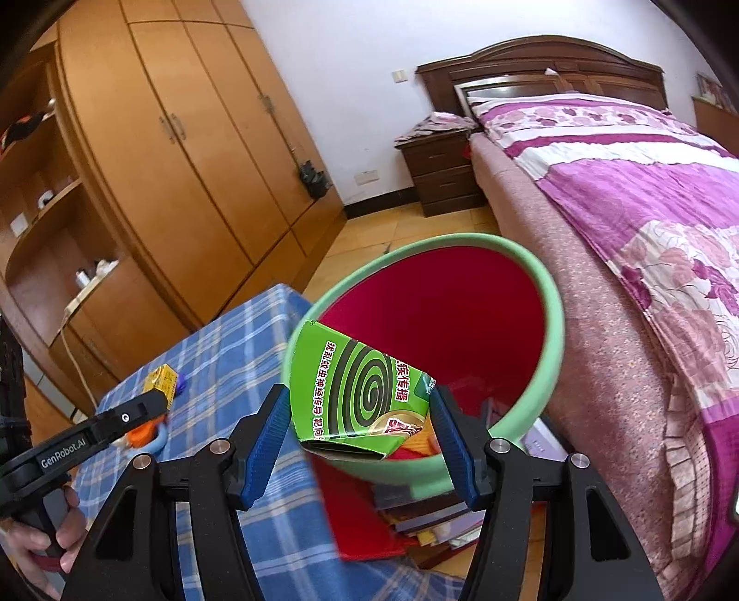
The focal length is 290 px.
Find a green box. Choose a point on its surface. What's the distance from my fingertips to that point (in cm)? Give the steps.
Where the fingertips would meet: at (365, 395), depth: about 12.9 cm
Green box: at (358, 401), depth: about 11.4 cm
Forward = object depth - fingertip depth = 11.4 - 12.9 = -1.5 cm
Right of the fingertips: about -0.3 cm
Down from the fingertips: about -0.1 cm
Total distance = sqrt(forward^2 + right^2 + down^2) = sqrt((-1.5)^2 + (-0.3)^2 + (-0.1)^2) = 1.5 cm
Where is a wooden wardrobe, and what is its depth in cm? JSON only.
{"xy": [178, 134], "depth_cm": 81.3}
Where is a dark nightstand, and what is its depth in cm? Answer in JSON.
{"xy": [442, 174], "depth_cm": 152.7}
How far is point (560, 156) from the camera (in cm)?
59.5
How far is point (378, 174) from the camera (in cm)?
196.2
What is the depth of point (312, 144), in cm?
180.7
